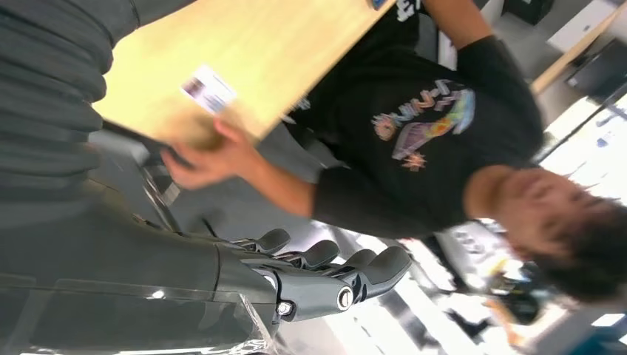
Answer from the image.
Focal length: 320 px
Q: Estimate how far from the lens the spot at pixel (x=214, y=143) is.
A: 598 mm
